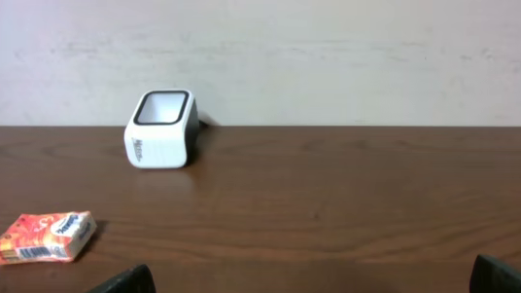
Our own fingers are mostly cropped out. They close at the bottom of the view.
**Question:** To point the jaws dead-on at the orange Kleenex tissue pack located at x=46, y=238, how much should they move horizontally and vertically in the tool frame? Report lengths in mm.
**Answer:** It's 256 mm left and 114 mm down in the gripper's frame.

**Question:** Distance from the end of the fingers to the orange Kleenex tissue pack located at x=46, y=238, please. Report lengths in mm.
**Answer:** 333 mm away.

